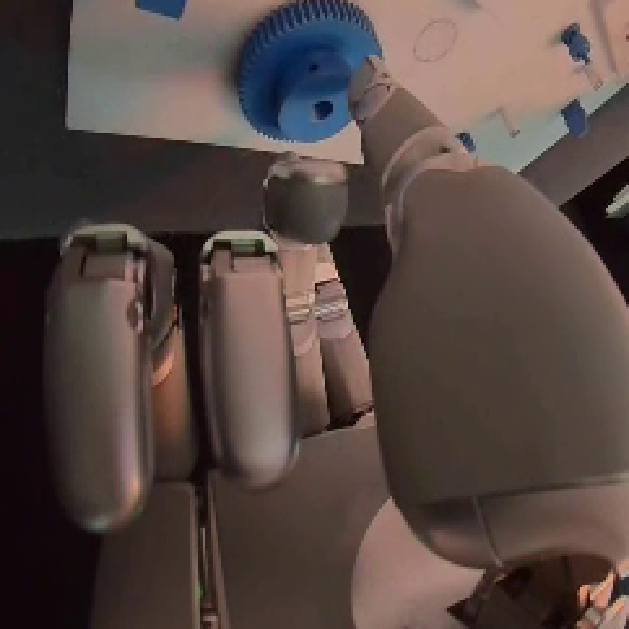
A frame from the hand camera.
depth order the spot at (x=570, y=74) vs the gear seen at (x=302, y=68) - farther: spot at (x=570, y=74)
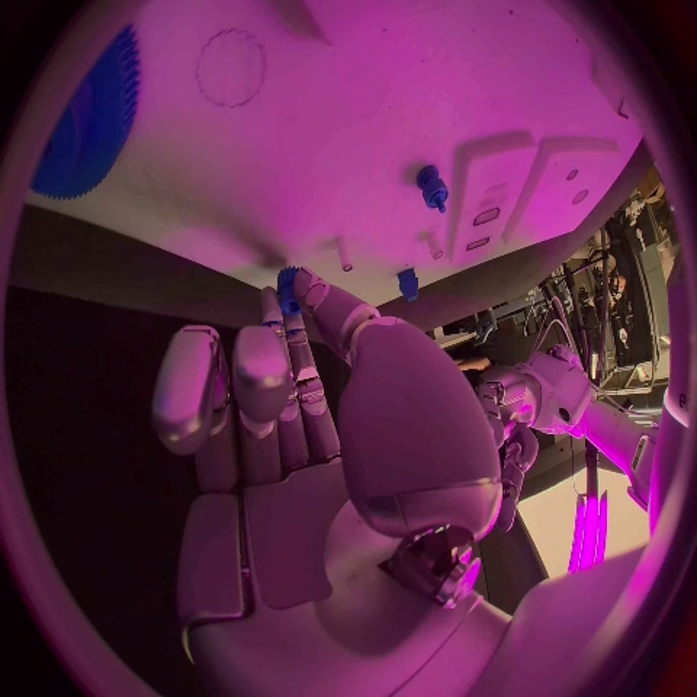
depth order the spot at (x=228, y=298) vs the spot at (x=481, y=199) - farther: spot at (x=228, y=298)
